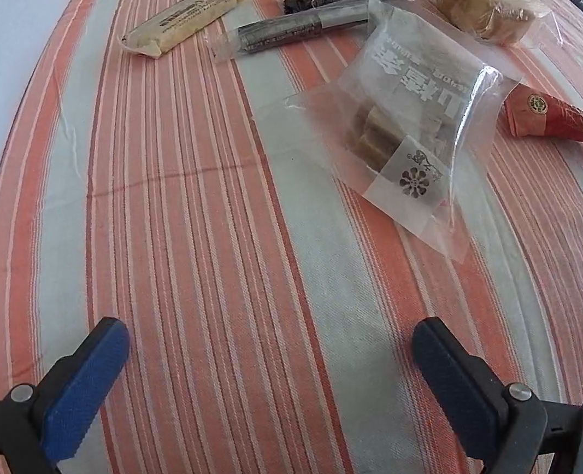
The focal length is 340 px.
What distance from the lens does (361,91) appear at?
0.139m

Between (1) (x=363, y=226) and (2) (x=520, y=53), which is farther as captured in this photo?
(2) (x=520, y=53)

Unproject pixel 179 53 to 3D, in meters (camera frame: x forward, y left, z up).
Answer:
(0.176, 0.067, 0.112)

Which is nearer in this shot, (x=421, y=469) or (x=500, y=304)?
(x=421, y=469)

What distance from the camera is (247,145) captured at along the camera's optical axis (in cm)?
14.7

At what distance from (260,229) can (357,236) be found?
38 millimetres

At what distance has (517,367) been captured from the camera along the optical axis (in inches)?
4.37

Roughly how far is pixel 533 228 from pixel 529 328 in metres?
0.052

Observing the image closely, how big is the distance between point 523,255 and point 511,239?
0.010 meters

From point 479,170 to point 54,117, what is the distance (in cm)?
23.7

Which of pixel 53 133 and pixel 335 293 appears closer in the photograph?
pixel 335 293

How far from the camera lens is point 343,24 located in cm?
17.9

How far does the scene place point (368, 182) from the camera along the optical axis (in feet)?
0.466

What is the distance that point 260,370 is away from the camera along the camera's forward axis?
10.9cm

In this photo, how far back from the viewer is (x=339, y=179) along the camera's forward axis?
0.142 meters

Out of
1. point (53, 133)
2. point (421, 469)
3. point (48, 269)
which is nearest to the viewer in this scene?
point (421, 469)

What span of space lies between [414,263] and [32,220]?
173mm

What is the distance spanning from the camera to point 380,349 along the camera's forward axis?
4.47 inches

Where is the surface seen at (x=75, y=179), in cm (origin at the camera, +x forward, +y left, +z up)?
(13.5, 10.3, 2.7)

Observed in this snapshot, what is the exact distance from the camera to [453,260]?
0.130 meters

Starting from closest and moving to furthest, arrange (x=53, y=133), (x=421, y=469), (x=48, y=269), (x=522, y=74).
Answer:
(x=421, y=469) → (x=48, y=269) → (x=53, y=133) → (x=522, y=74)

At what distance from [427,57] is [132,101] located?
0.160m

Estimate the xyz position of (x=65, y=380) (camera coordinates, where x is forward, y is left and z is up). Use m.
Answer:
(0.066, 0.057, -0.038)
